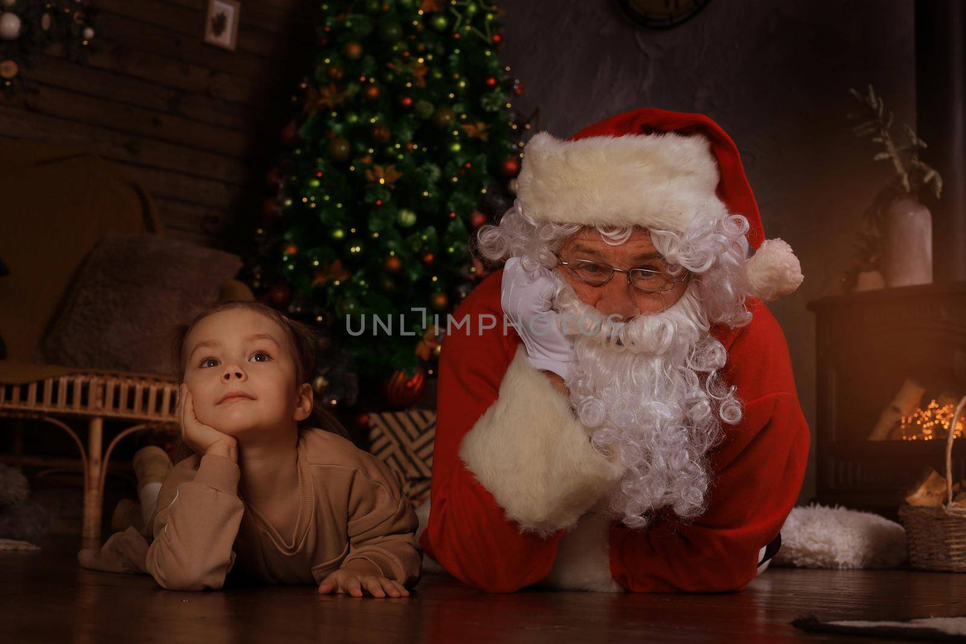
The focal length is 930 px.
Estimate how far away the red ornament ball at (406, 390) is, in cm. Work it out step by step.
Opposite edges: (381, 388), (424, 388)
Actual span ≈ 18.1 cm
Span in pixels = 424 - 381 = 43 px
Distance = focal length · actual span / span in pixels = 930 · 18.1 / 43 = 391.5 cm
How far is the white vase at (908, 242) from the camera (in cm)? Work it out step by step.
Opposite edges: (908, 197), (908, 286)
Actual span ≈ 33.4 cm
Span in pixels = 286 - 197 = 89 px
Distance = focal length · actual span / span in pixels = 930 · 33.4 / 89 = 349.0 cm
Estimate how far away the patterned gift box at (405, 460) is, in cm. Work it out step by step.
Opposite edges: (416, 408), (416, 506)
Actual span ≈ 36.5 cm
Span in pixels = 506 - 408 = 98 px
Distance = focal length · actual span / span in pixels = 930 · 36.5 / 98 = 346.4 cm
